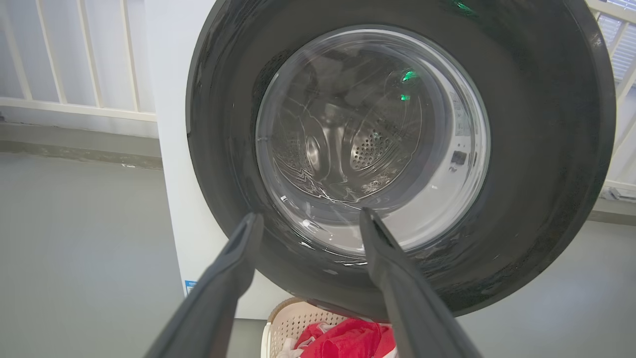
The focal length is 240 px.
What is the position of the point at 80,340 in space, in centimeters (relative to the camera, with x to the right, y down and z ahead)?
(-46.2, 32.8, 44.2)

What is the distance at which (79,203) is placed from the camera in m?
0.782

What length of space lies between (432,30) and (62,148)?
1.364 meters

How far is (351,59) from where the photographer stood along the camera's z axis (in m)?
0.328

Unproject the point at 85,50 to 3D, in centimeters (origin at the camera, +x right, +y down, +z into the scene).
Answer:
(-85.8, -45.4, 85.4)

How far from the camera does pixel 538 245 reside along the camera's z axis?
253 mm

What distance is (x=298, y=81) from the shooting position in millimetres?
340

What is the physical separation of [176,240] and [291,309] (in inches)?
9.62

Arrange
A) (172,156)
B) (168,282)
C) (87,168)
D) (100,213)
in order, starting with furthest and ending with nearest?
(87,168)
(100,213)
(168,282)
(172,156)

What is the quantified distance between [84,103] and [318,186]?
1128 mm

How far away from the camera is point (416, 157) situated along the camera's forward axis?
1.325ft

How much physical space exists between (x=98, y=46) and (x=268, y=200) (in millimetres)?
1001

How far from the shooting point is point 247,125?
0.341m

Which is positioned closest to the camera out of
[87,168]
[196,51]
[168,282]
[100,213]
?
[196,51]

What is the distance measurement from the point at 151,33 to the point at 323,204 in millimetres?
342

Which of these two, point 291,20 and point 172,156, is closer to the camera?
point 291,20

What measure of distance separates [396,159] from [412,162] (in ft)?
0.087

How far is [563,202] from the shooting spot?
0.231 metres

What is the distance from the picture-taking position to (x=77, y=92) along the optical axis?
0.927m

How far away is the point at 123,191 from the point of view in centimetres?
87.8

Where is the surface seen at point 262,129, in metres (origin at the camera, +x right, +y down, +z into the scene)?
(-0.080, -0.064, 0.359)

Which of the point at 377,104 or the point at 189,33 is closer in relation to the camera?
the point at 189,33

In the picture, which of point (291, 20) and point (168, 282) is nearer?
point (291, 20)
